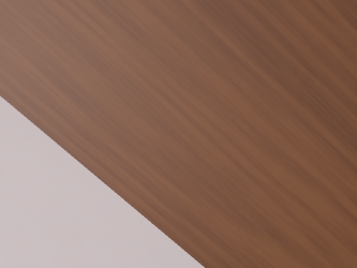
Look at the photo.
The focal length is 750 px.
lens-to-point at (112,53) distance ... 408 millimeters.
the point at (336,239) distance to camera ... 435 millimeters.
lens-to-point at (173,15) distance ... 395 millimeters.
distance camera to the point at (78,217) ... 451 millimeters.
